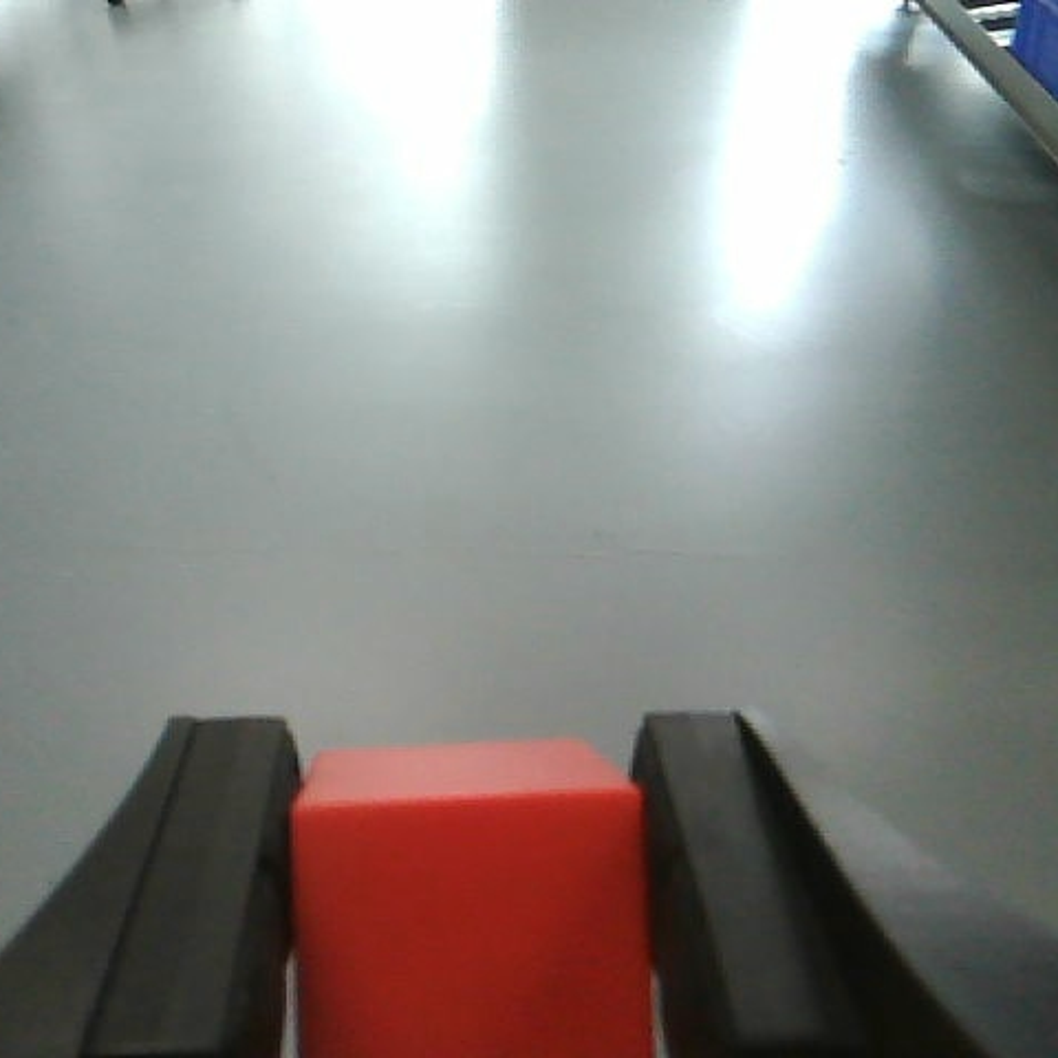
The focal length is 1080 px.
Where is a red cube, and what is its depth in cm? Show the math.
Location: (472, 880)
Edge pixels: (294, 910), (644, 897)
Span in the image = √((644 − 294)² + (910 − 897)²) = 350 px
True span ≈ 3.3 cm
Depth = focal length × true span / span in the image = 1080 × 3.3 / 350 = 10.2 cm
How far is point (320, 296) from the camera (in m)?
2.00
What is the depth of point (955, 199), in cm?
226.9
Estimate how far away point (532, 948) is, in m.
0.10
